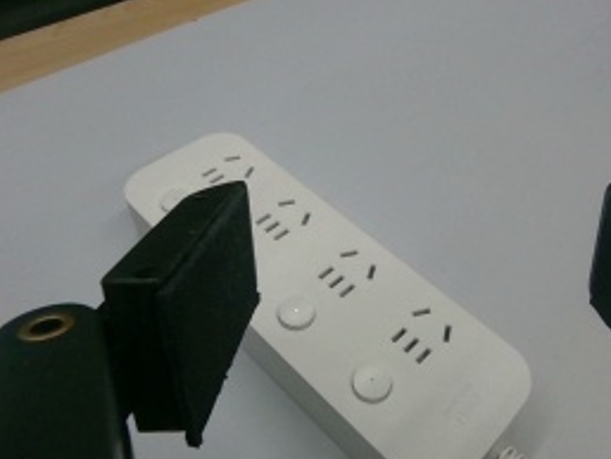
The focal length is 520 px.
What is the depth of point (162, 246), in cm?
8.2
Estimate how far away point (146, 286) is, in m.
0.071
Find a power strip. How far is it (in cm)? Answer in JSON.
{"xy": [410, 381], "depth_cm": 19.2}
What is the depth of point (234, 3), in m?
0.457
